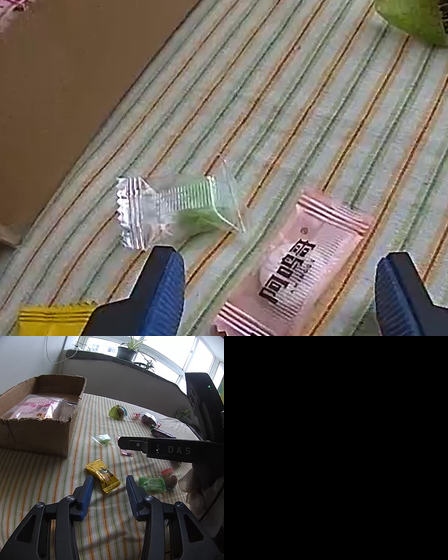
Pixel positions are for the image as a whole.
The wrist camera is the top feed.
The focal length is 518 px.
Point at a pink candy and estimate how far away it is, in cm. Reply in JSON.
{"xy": [293, 277], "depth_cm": 13.5}
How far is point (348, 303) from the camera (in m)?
0.129
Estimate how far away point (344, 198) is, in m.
0.148
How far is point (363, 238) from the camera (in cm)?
14.0
